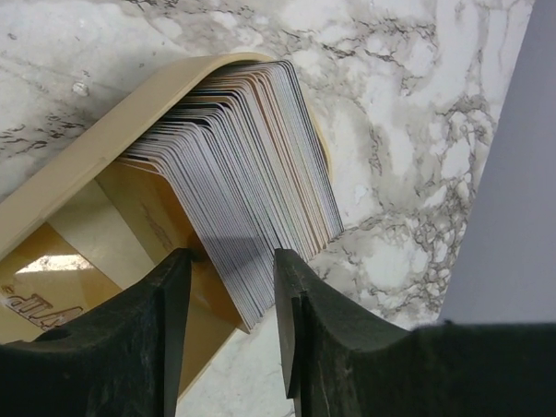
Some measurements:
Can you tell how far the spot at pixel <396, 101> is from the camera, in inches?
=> 11.7 inches
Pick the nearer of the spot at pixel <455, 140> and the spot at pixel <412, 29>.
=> the spot at pixel <412, 29>
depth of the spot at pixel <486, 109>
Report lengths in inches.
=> 16.1 inches
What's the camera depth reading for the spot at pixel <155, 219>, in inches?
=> 5.9 inches
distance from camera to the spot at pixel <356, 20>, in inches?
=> 9.7 inches
